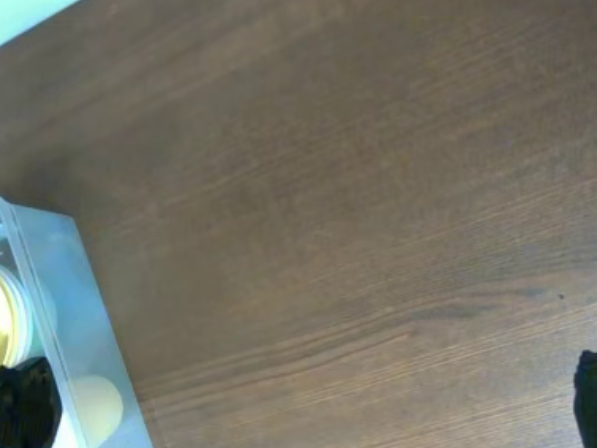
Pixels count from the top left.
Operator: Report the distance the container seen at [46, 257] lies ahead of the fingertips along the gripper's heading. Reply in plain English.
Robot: 301 millimetres in the pointing direction.
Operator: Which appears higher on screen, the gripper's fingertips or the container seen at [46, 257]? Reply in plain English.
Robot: The container seen at [46, 257] is higher in the image.
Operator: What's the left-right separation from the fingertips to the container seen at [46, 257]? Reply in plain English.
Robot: Close to 221 millimetres left.
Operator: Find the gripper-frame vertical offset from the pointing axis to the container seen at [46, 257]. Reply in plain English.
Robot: It's 155 millimetres down.
